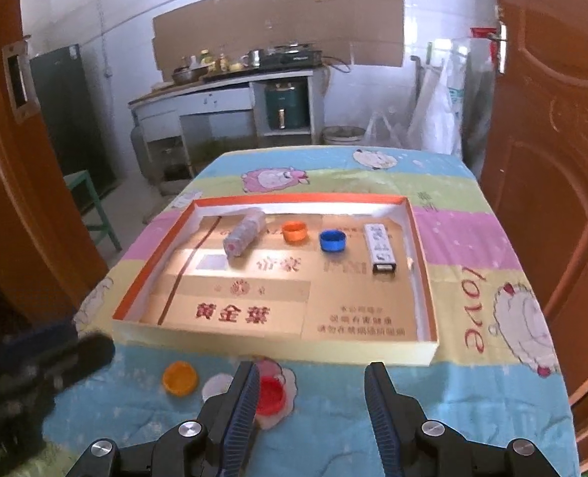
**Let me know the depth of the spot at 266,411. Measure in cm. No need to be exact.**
It's about 20 cm away.

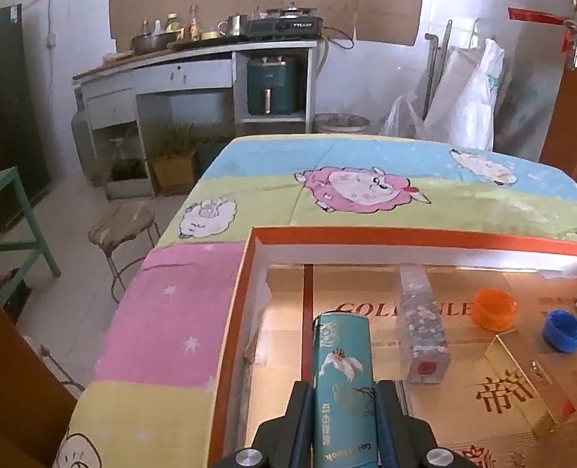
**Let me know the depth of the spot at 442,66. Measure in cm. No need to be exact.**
It's about 161 cm away.

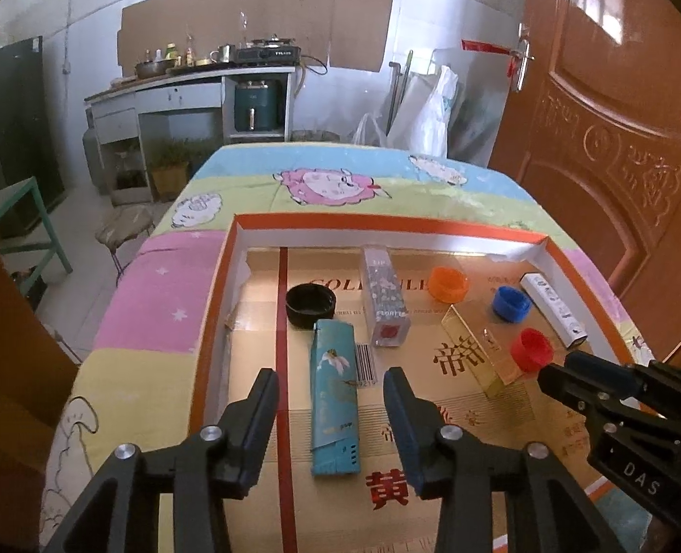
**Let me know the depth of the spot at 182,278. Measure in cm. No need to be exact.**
It's about 20 cm away.

